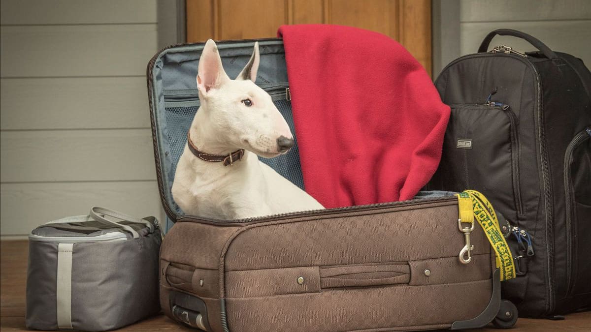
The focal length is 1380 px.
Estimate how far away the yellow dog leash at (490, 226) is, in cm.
248.7
